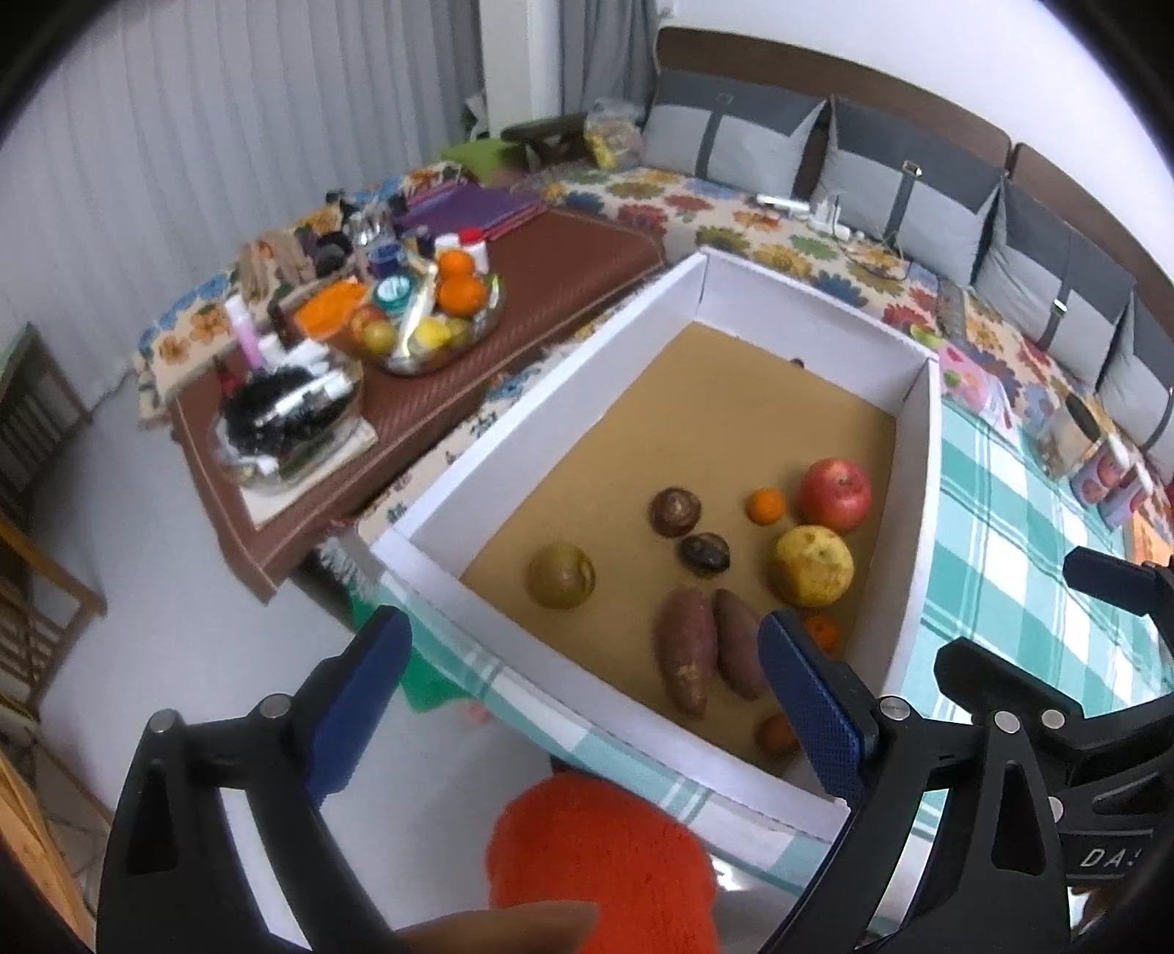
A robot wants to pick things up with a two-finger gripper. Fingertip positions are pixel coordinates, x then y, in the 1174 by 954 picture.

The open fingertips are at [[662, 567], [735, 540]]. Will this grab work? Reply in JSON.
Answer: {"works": true}

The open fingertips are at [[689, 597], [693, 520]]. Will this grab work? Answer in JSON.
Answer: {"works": false, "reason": "blocked"}

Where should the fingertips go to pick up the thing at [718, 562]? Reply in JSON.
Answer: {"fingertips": [[674, 578], [732, 541]]}

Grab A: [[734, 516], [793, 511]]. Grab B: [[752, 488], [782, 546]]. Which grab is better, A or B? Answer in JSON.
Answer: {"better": "A", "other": "blocked"}

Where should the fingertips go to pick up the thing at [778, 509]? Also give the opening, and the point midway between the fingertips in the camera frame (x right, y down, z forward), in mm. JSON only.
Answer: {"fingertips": [[726, 505], [798, 514]], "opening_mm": 69, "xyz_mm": [160, 22, 374]}

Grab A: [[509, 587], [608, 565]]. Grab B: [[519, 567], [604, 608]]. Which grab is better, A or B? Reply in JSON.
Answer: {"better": "B", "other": "blocked"}

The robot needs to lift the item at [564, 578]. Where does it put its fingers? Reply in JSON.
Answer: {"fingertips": [[519, 569], [608, 594]]}

